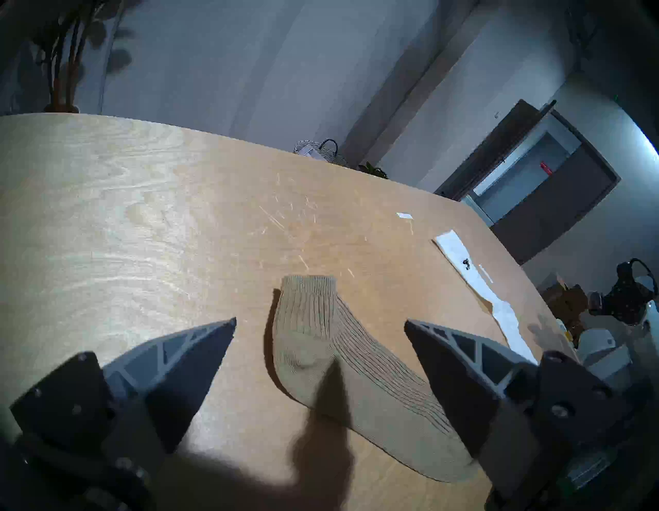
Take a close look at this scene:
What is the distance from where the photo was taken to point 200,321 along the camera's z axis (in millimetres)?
145

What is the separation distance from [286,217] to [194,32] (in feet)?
4.945

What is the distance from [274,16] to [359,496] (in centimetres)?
180.0

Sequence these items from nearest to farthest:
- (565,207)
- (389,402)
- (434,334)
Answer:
1. (434,334)
2. (389,402)
3. (565,207)

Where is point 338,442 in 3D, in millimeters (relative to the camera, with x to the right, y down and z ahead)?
(9, 115, 141)

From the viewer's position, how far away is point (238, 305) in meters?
0.165

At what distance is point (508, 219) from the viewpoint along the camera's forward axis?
150.15 inches

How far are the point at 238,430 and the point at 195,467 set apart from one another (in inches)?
1.10

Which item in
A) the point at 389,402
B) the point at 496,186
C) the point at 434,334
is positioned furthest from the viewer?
the point at 496,186

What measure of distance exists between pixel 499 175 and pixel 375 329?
6317mm

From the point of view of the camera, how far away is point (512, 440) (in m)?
0.050

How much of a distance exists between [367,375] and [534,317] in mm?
537

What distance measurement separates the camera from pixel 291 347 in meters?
0.160

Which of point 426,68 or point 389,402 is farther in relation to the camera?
point 426,68

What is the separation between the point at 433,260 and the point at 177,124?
1.719 m

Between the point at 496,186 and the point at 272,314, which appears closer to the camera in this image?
the point at 272,314

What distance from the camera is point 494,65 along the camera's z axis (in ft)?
6.105

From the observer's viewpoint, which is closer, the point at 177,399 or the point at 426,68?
the point at 177,399

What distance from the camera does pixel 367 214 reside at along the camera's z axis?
35.1 cm

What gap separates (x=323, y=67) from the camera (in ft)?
4.510

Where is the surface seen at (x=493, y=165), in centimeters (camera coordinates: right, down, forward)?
(262.1, -137.2, 356.9)

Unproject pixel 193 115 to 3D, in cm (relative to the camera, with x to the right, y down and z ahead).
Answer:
(-81.4, -86.1, 143.9)

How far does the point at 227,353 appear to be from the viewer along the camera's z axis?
14.2cm
